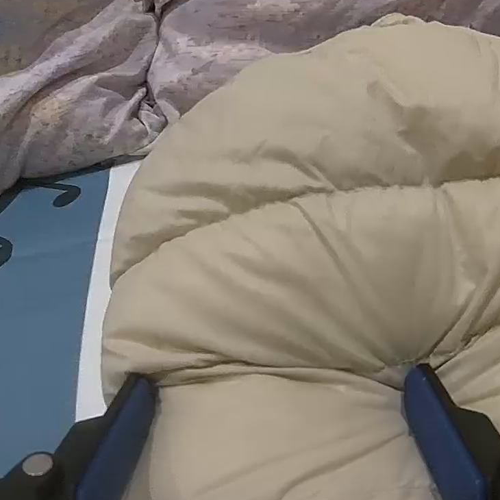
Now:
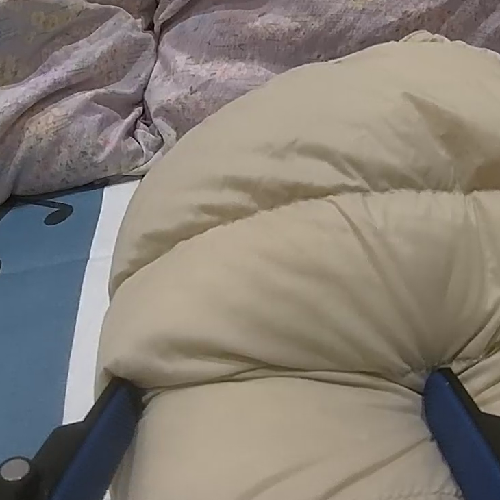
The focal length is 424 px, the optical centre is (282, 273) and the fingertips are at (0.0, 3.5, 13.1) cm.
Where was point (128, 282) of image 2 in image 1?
[121, 279]
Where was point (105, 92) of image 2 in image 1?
[108, 75]
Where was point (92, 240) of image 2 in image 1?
[100, 221]
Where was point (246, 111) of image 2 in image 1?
[217, 111]
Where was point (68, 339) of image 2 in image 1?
[79, 320]
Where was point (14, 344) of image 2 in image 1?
[28, 327]
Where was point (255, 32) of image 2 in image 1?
[255, 13]
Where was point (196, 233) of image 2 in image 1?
[177, 235]
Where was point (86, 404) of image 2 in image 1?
[96, 391]
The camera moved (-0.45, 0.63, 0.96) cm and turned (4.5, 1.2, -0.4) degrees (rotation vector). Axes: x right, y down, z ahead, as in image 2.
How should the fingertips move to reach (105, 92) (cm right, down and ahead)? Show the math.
Same point in image 1: (108, 75)
Lens distortion: too large to triangulate
Estimated depth ≈ 27.8 cm
Right of the camera ≈ -13.3 cm
Down from the camera ≈ -13.7 cm
From the fingertips = (right, down, depth) - fingertips = (-13.3, -13.7, 27.8) - (0.0, 3.5, 13.1) = (-13.3, -17.2, 14.7) cm
Between the fingers? no
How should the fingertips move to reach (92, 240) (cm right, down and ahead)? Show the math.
Same point in image 1: (100, 221)
Lens distortion: too large to triangulate
Estimated depth ≈ 25.1 cm
Right of the camera ≈ -12.1 cm
Down from the camera ≈ -2.2 cm
From the fingertips = (right, down, depth) - fingertips = (-12.1, -2.2, 25.1) - (0.0, 3.5, 13.1) = (-12.1, -5.7, 12.0) cm
Between the fingers? no
